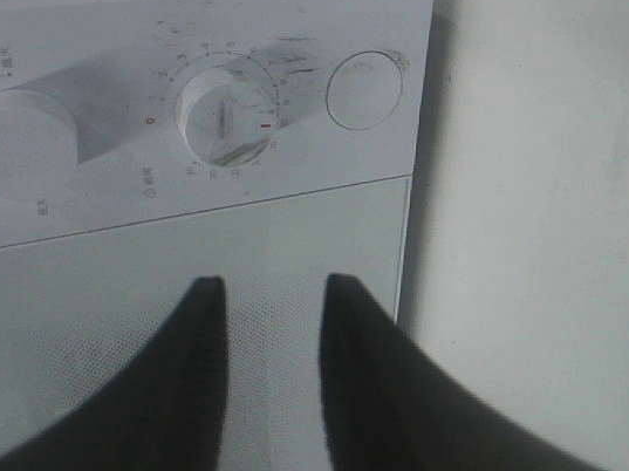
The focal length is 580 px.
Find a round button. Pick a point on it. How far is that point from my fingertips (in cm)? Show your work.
Where the fingertips would meet: pixel (271, 318), depth ≈ 12.0 cm
Round button: pixel (366, 83), depth ≈ 25.0 cm
Forward = object depth - fingertip depth = 25.0 - 12.0 = 13.0 cm
Right of the fingertips ≈ 4.1 cm
Down from the fingertips ≈ -6.7 cm
Distance = sqrt(forward^2 + right^2 + down^2) = sqrt(13.0^2 + 4.1^2 + (-6.7)^2) = 15.2 cm
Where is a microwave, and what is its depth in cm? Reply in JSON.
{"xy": [151, 102], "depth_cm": 22.7}
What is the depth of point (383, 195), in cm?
28.2
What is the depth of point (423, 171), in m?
0.30
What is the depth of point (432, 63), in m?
0.28
